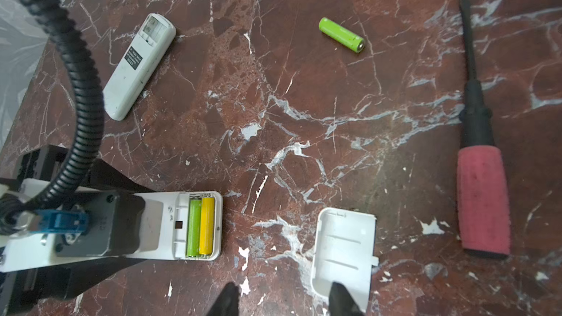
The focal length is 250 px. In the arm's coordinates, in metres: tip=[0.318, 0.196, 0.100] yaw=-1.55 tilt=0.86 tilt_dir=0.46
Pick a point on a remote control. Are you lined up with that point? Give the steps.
Remote control: at (162, 225)
Going straight down, the gripper lands at: (335, 266)
Gap right in the picture ~ -0.141 m
Gap up in the picture ~ 0.028 m
Picture right, in the arm's axes = (cos(yaw), sin(yaw)) = (cos(-1.55), sin(-1.55)) = (0.021, -1.000)
Picture up, in the arm's axes = (-sin(yaw), cos(yaw)) = (1.000, 0.021)
Move = gap right * picture right + gap up * picture up = -0.141 * (0.021, -1.000) + 0.028 * (1.000, 0.021) = (0.025, 0.142) m
New position = tip + move = (0.318, 0.196) + (0.025, 0.142) = (0.343, 0.338) m
Distance to move = sqrt(0.025**2 + 0.142**2) = 0.144 m
Lined up (within 0.02 m)? 0.144 >= 0.02, so no
